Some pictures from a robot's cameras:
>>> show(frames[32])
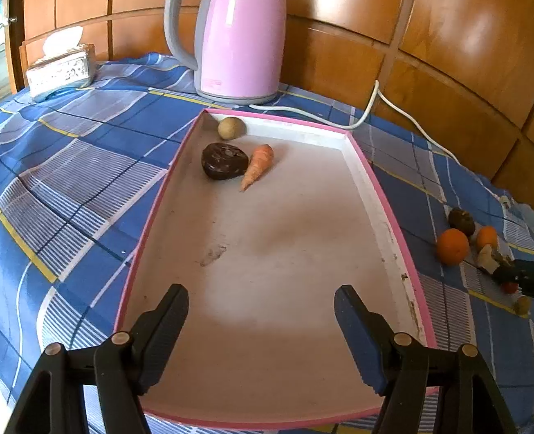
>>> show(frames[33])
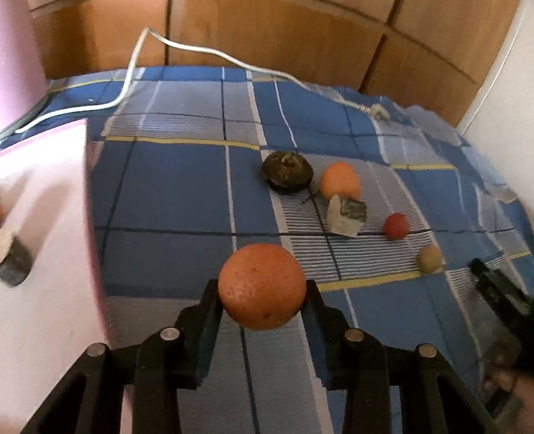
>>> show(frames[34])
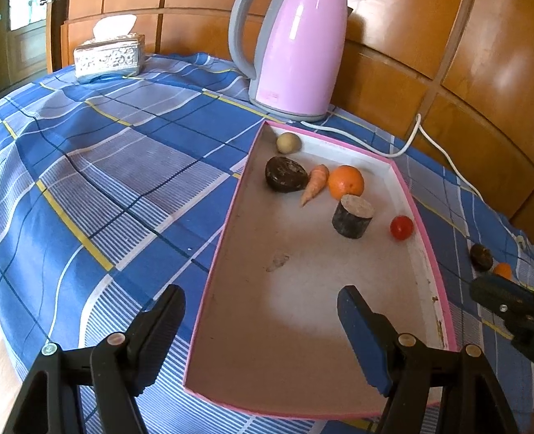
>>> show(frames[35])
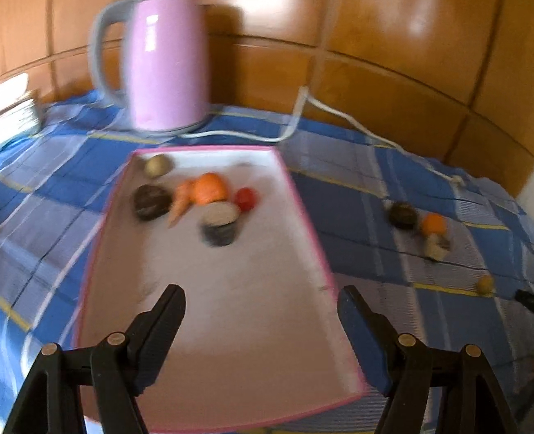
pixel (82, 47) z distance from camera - 0.421 meters
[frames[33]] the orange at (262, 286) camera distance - 0.094 meters
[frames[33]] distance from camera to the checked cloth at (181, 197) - 0.192 meters
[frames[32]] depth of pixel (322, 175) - 0.264 meters
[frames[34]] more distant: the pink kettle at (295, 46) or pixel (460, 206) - pixel (460, 206)
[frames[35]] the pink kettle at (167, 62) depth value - 0.293 meters
